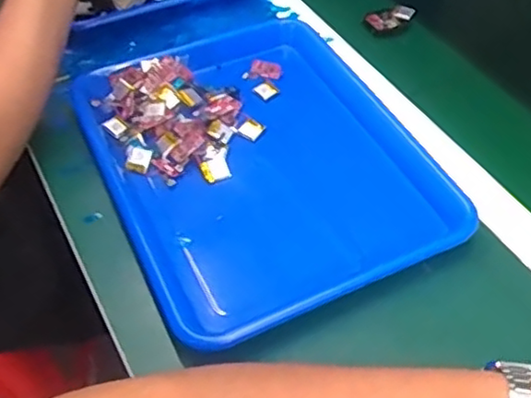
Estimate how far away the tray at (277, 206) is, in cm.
57.4
